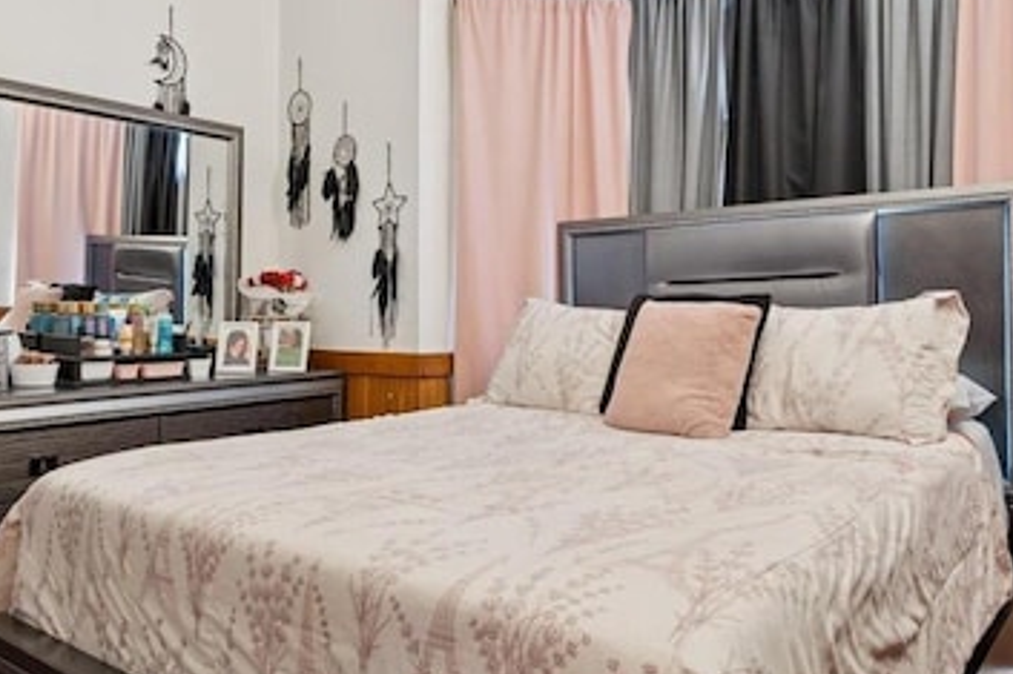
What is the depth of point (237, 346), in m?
3.344
